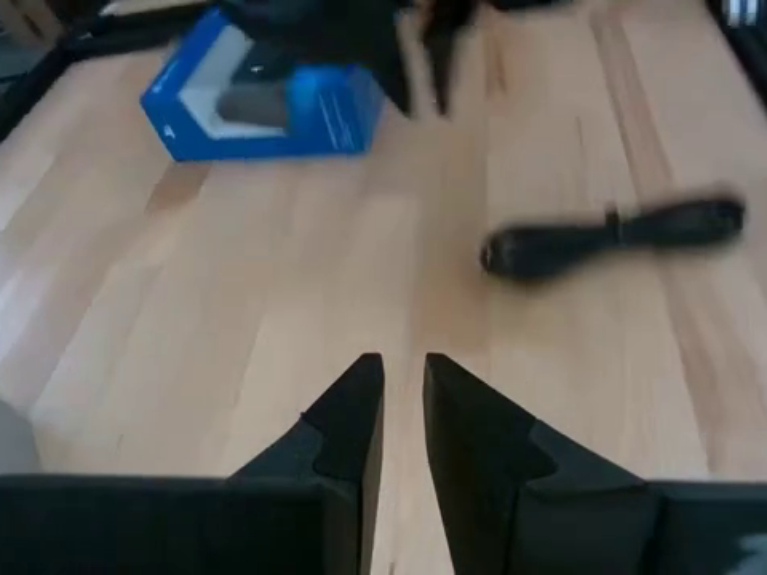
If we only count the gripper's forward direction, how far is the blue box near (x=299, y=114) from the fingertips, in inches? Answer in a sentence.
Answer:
Along the gripper's pointing direction, the blue box lies ahead of the fingertips by 13.4 inches.
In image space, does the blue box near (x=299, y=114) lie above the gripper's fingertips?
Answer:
Yes.
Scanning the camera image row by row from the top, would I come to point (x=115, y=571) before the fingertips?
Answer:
No.
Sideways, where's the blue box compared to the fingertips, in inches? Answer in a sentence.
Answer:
Seen from the wrist camera, the blue box is offset from the fingertips by 2.1 inches to the left.
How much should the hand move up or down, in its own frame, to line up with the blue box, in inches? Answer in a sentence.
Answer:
To line the gripper up with the blue box in its own frame, it must move 1.9 inches up.
